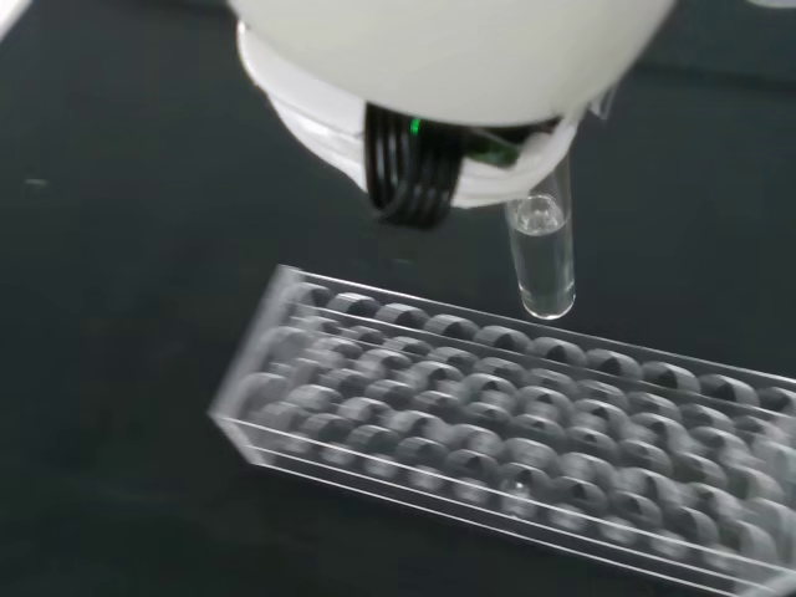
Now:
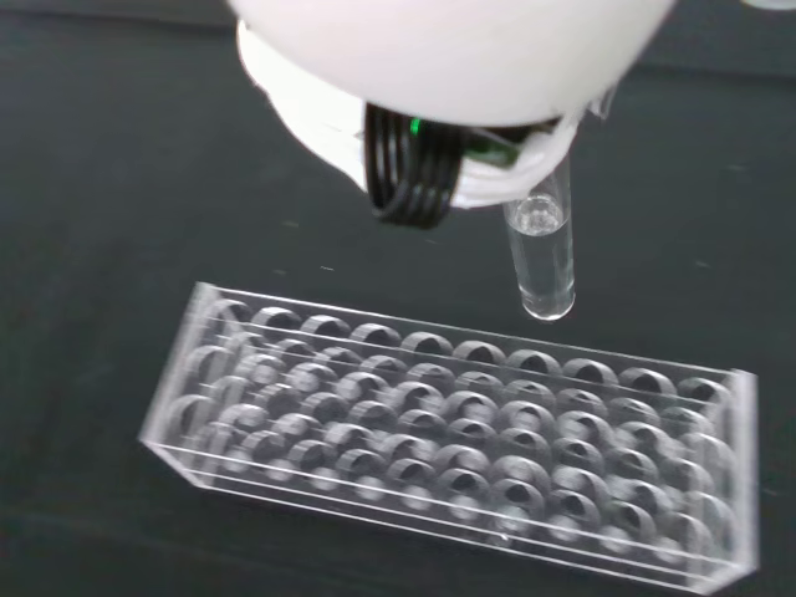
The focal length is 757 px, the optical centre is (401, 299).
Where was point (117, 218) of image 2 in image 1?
[197, 199]
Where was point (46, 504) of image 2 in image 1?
[118, 473]
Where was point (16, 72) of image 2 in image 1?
[104, 53]
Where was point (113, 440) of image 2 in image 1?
[185, 416]
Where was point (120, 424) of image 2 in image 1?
[192, 400]
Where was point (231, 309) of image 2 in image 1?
[308, 293]
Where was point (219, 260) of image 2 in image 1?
[294, 246]
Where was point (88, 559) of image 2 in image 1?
[157, 530]
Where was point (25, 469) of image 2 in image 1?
[99, 438]
